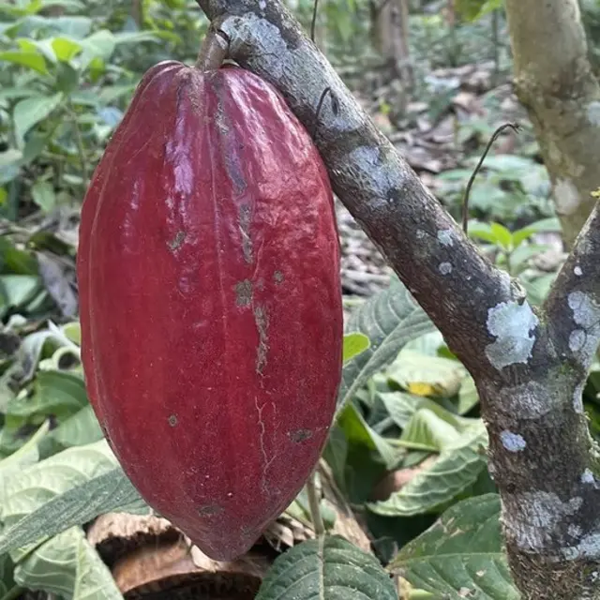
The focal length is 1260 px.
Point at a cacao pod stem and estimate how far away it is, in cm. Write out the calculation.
Location: (213, 50)
Endpoints: (204, 70), (219, 31)
Size in the image = sqrt((219 - 204)**2 + (70 - 31)**2) = 42 px
Real size ~ 1.5 cm
Depth = focal length * real size / size in the image = 1260 * 1.5 / 42 = 45.0 cm
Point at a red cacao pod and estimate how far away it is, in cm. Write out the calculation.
Location: (213, 301)
Endpoints: (202, 72), (220, 556)
Size in the image = sqrt((220 - 202)**2 + (556 - 72)**2) = 484 px
Real size ~ 16.4 cm
Depth = focal length * real size / size in the image = 1260 * 16.4 / 484 = 42.7 cm
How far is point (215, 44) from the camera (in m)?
0.441
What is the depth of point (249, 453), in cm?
43.4
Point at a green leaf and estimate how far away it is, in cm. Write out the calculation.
Location: (382, 335)
Endpoints: (337, 409), (409, 292)
Size in the image = sqrt((409 - 337)**2 + (409 - 292)**2) = 137 px
Real size ~ 7.6 cm
Depth = focal length * real size / size in the image = 1260 * 7.6 / 137 = 69.9 cm
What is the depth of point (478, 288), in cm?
46.6
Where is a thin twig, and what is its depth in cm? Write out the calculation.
Location: (478, 168)
Endpoints: (462, 230), (504, 123)
Size in the image = sqrt((504 - 462)**2 + (230 - 123)**2) = 115 px
Real size ~ 4.6 cm
Depth = focal length * real size / size in the image = 1260 * 4.6 / 115 = 50.4 cm
